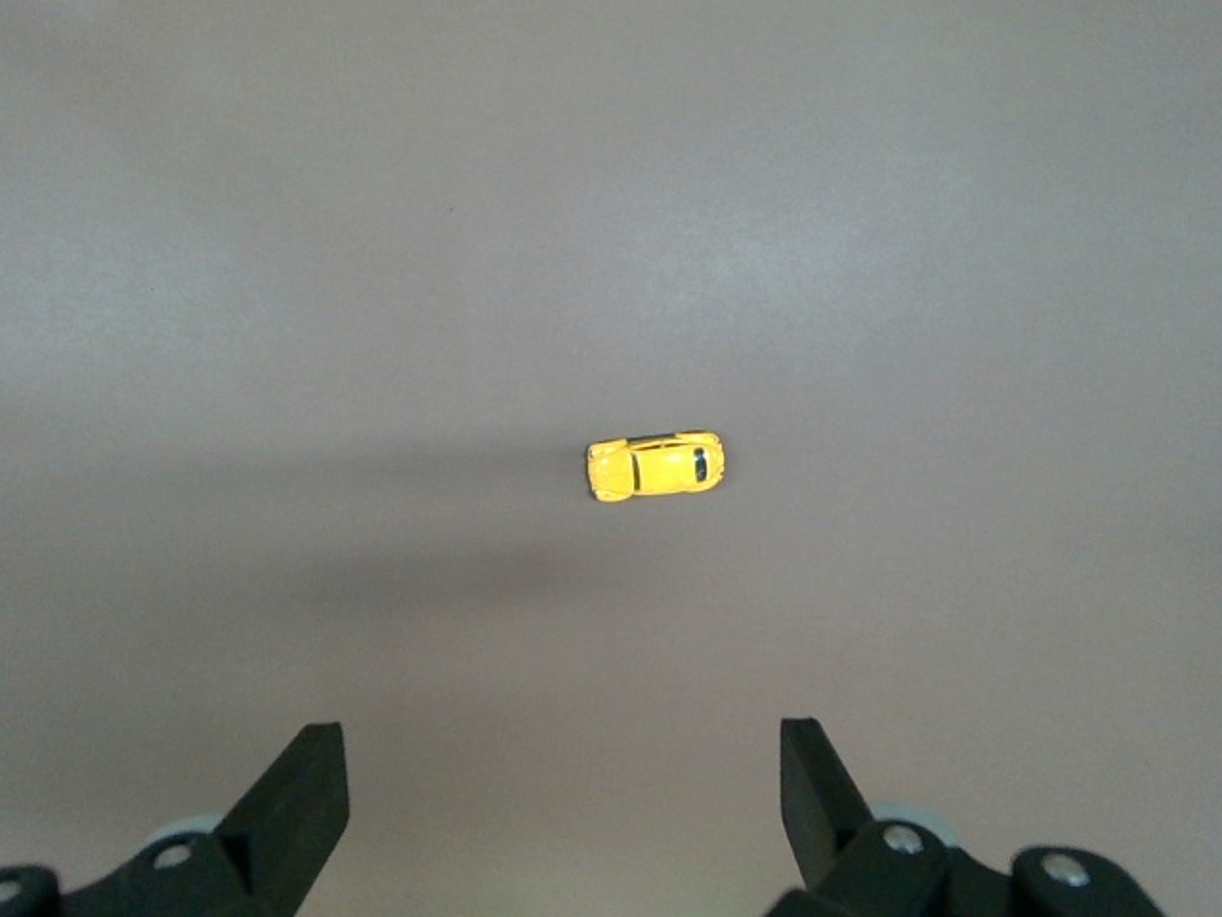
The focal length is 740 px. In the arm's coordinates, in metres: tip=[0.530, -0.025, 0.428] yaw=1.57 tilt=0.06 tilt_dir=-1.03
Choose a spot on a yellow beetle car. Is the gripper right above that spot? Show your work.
Yellow beetle car: at (673, 463)
Where the gripper would land: (623, 459)
Gap right in the image ≈ 0.038 m
Gap up in the image ≈ -0.003 m
Image right, in the arm's axes = (cos(yaw), sin(yaw)) = (cos(1.57), sin(1.57)) = (0.001, 1.000)
Image up, in the arm's axes = (-sin(yaw), cos(yaw)) = (-1.000, 0.001)
Move = gap right · image right + gap up · image up = 0.038 · (0.001, 1.000) + (-0.003) · (-1.000, 0.001) = (0.003, 0.038) m
New position = tip + move = (0.530, -0.025) + (0.003, 0.038) = (0.533, 0.013) m
Distance to move = √(0.003² + 0.038²) = 0.038 m
Lined up (within 0.02 m)? 0.038 ≥ 0.02, so no
